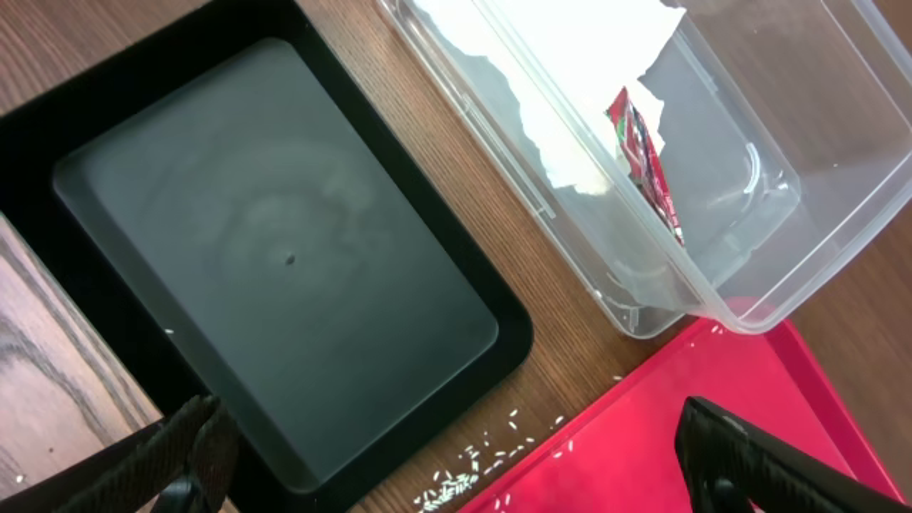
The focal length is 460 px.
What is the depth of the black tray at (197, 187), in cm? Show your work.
True span ≈ 28.3 cm
Opposite edges: (112, 59), (410, 455)
Span in the image = √((410 - 112)² + (455 - 59)²) = 496 px
Depth = focal length × true span / span in the image = 460 × 28.3 / 496 = 26.2 cm
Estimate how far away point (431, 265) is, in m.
0.306
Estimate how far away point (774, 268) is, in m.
0.266
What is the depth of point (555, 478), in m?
0.306
